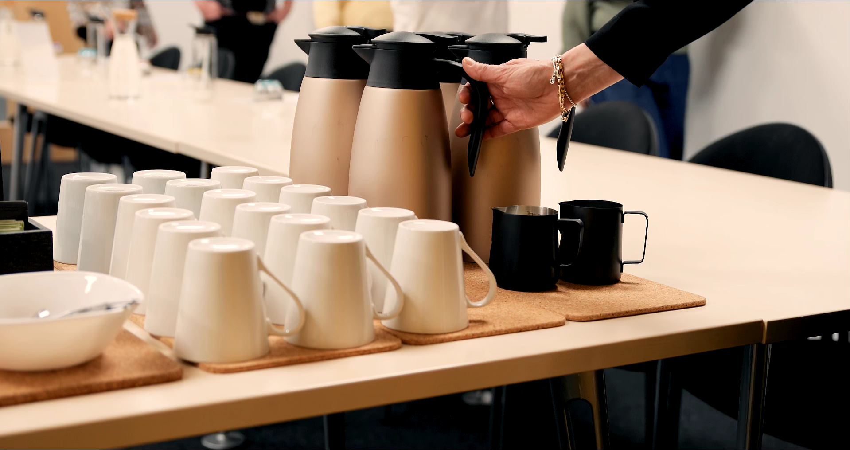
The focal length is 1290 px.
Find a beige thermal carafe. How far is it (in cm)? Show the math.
Pixel: (497, 156)
Opposite edges: (486, 261), (500, 33)
Apparent size = √((500 - 486)² + (261 - 33)²) = 228 px
Physical size ≈ 25.9 cm
Depth = focal length × physical size / apparent size = 1290 × 25.9 / 228 = 146.5 cm
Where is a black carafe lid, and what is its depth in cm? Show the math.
Pixel: (497, 47)
Opposite edges: (451, 52), (545, 41)
Apparent size = √((545 - 451)² + (52 - 41)²) = 95 px
Physical size ≈ 10.6 cm
Depth = focal length × physical size / apparent size = 1290 × 10.6 / 95 = 143.9 cm
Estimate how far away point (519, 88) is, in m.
1.464
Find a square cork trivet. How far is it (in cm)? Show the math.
Pixel: (288, 352)
Opposite edges: (133, 322), (400, 347)
Apparent size = √((400 - 133)² + (347 - 322)²) = 268 px
Physical size ≈ 24.1 cm
Depth = focal length × physical size / apparent size = 1290 × 24.1 / 268 = 116.0 cm
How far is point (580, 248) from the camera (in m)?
1.380
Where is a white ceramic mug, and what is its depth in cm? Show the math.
Pixel: (225, 303)
Opposite edges: (220, 237), (230, 361)
Apparent size = √((230 - 220)² + (361 - 237)²) = 124 px
Physical size ≈ 10.8 cm
Depth = focal length × physical size / apparent size = 1290 × 10.8 / 124 = 112.4 cm
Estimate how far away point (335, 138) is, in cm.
149.3
